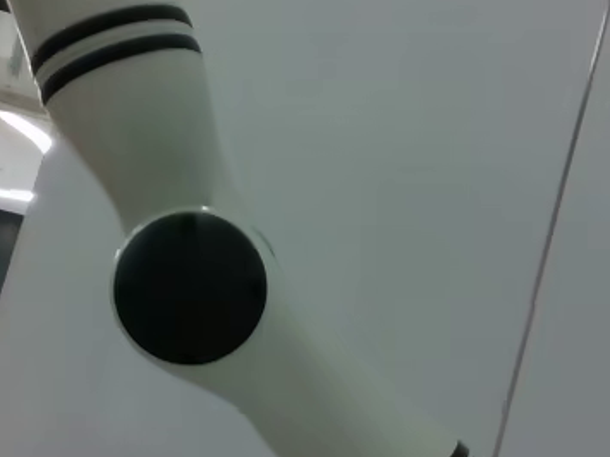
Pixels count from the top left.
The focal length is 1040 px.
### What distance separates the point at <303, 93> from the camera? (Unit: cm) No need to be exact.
Its depth is about 76 cm.

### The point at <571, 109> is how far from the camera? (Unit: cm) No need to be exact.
It's 75 cm away.

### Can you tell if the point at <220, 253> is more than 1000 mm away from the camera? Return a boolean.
false

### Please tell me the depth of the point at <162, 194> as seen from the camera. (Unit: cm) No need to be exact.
Estimated at 47 cm.

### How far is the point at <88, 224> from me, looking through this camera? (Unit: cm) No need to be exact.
Looks like 74 cm.

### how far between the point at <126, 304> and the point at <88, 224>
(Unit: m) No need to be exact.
~0.30 m

